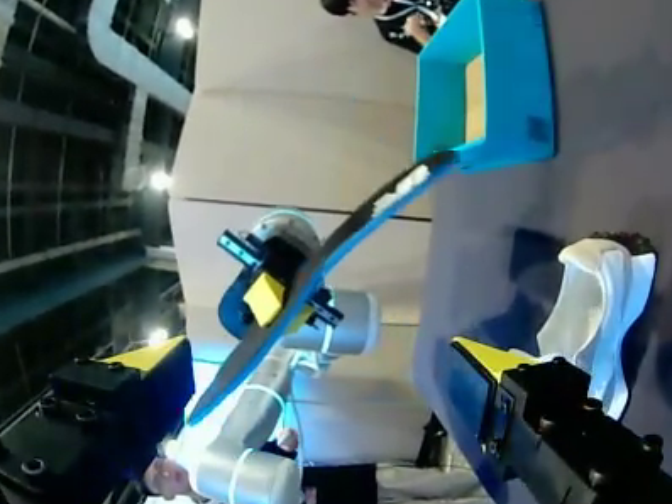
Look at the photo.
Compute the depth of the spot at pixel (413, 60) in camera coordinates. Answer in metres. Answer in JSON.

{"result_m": 1.78}

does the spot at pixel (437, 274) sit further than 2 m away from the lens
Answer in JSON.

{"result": false}

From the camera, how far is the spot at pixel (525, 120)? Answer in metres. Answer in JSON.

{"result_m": 0.48}

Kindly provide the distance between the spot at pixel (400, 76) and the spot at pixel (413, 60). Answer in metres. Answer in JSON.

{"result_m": 0.13}

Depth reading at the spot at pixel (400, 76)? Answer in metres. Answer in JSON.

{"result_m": 1.83}

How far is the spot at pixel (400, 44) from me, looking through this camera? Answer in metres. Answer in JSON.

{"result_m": 1.59}

